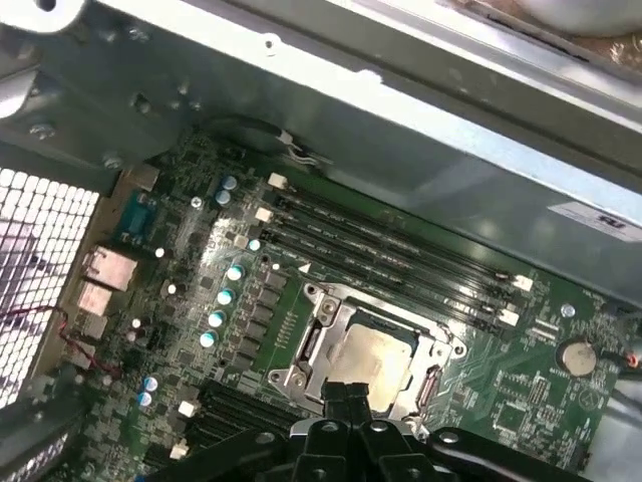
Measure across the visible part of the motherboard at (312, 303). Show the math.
Actual span ≈ 29.5 cm
Endpoints: (83, 308), (604, 297)
Span in the image = √((604 - 83)² + (308 - 297)²) = 521 px
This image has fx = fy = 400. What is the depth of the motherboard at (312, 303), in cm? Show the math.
Distance = focal length × actual span / span in the image = 400 × 29.5 / 521 = 22.6 cm
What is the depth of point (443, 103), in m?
0.09
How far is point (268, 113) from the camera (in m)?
0.17
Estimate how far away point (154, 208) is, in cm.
23.3
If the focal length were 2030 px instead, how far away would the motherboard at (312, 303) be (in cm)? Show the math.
Distance = focal length × actual span / span in the image = 2030 × 29.5 / 521 = 114.9 cm
